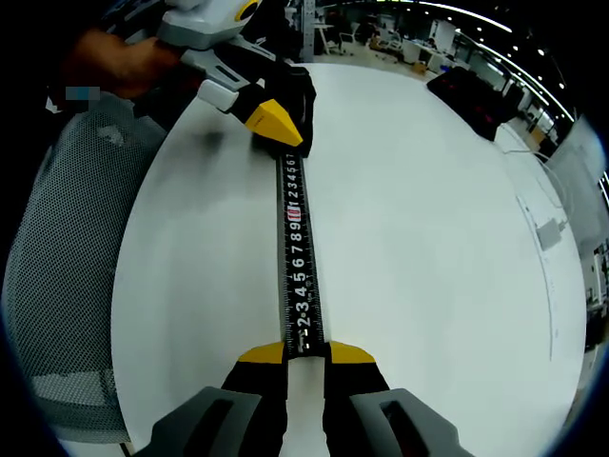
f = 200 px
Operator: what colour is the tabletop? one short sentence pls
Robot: The tabletop is white.
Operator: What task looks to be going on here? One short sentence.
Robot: A measuring strip is being held out between two grippers over the table.
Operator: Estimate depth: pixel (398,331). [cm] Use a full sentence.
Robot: The camera is separated from pixel (398,331) by 12.9 cm.
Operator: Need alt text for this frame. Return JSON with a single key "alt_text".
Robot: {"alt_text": "Wide-angle wrist camera view of two grippers at a white table in an office"}
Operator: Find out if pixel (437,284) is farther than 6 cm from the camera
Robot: Yep.
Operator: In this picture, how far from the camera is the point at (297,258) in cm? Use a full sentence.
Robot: The point at (297,258) lies at roughly 13.2 cm from the camera.
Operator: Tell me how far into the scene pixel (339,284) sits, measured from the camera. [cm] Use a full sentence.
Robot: From where the picture was taken, pixel (339,284) is about 14.3 cm away.
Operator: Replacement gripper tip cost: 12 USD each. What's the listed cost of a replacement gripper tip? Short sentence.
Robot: A replacement gripper tip costs 12 USD.
